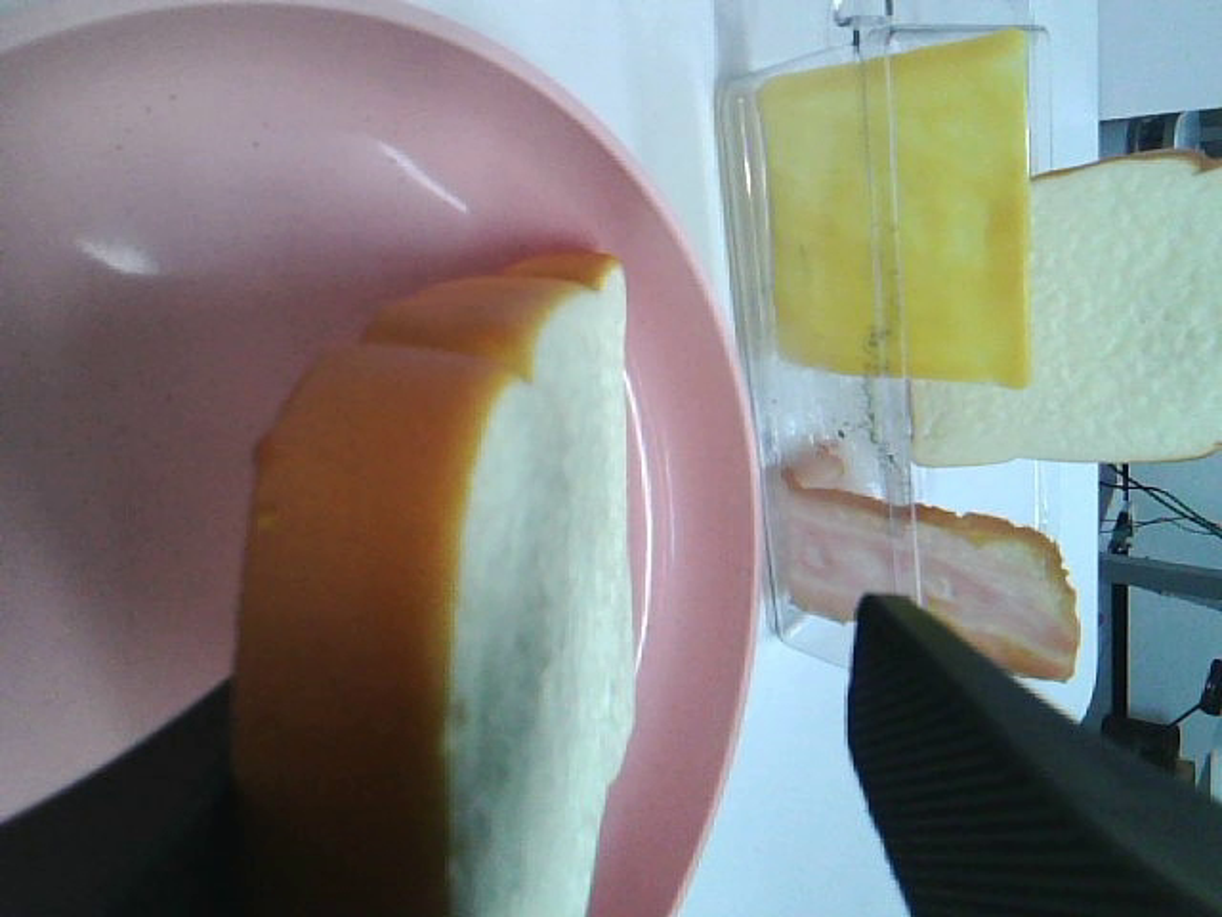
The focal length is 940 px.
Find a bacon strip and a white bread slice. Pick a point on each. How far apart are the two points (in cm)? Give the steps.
Bacon strip: at (995, 581), depth ~ 24.3 cm
White bread slice: at (1127, 237), depth ~ 30.3 cm
Gap across the image ~ 11.9 cm
Depth gap = 30.3 - 24.3 = 6.0 cm
Distance = sqrt(gap across the image**2 + depth gap**2) = sqrt(11.9**2 + 6.0**2) = 13.3 cm
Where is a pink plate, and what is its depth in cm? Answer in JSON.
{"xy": [231, 172], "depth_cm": 14.8}
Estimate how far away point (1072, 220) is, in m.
0.309
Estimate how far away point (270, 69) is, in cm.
14.0
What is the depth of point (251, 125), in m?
0.147
